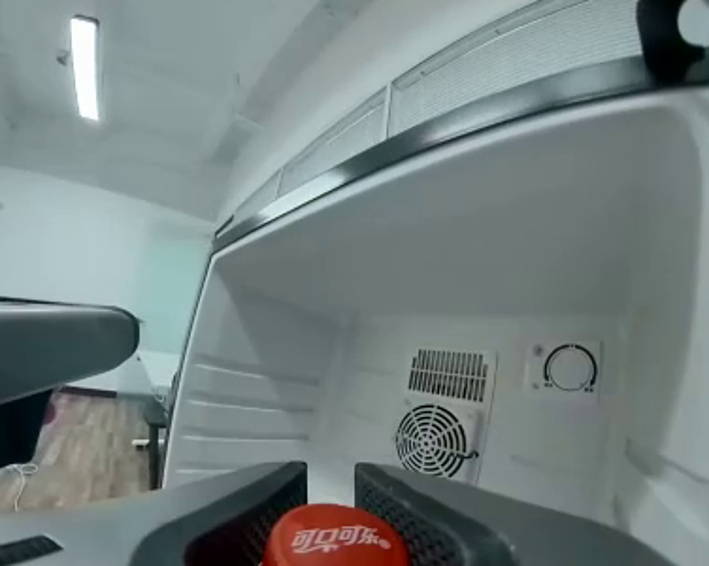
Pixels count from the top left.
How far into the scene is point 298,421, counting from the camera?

340 mm

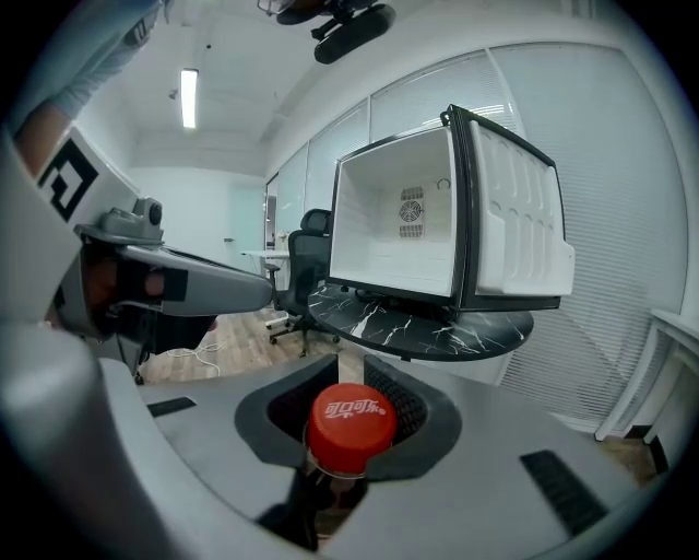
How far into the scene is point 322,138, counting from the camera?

1601 mm

